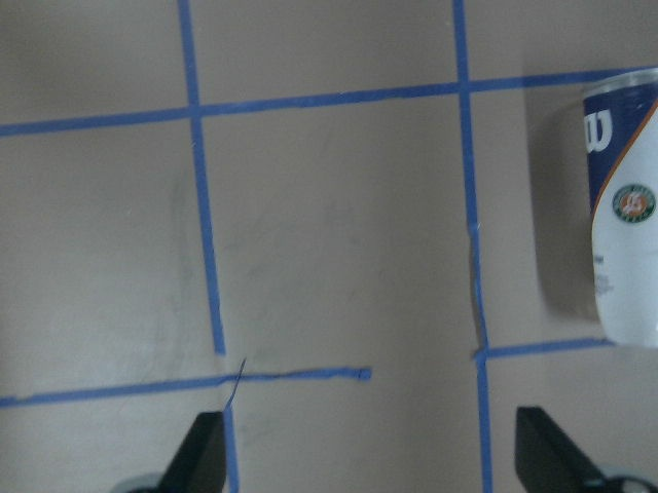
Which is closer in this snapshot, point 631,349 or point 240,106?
point 240,106

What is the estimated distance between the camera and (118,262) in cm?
38.2

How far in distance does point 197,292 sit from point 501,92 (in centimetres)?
29.1

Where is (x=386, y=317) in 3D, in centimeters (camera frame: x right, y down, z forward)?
(4.6, 5.8, 39.4)

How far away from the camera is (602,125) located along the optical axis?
0.34 metres

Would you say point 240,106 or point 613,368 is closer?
point 240,106

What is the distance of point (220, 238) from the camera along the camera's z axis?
1.257 feet

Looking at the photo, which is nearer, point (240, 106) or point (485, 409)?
point (240, 106)

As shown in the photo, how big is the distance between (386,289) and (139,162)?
22.1cm

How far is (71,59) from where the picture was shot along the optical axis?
365mm

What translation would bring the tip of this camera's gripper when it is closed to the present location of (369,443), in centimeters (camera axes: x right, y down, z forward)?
(2.1, 10.8, 24.4)

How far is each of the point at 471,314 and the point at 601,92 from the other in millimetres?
193

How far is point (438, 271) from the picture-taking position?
392 millimetres

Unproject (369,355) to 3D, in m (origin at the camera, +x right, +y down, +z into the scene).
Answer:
(0.033, 0.090, 0.397)

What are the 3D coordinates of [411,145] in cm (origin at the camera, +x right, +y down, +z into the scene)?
(6.5, -8.2, 38.1)

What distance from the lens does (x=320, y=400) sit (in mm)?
399

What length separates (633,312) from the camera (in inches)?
13.72

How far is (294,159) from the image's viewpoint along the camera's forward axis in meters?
0.38

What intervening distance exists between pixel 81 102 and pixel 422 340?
331mm

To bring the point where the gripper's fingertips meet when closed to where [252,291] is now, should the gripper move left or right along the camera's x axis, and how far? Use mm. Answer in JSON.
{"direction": "left", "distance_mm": 75}

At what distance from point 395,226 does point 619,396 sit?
244mm

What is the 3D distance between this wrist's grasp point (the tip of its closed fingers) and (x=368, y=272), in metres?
0.23

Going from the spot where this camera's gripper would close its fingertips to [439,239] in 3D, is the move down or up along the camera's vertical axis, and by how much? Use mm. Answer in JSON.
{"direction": "up", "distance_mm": 65}

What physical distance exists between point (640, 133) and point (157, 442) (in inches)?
17.23

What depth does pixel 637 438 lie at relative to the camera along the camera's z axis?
41.2cm
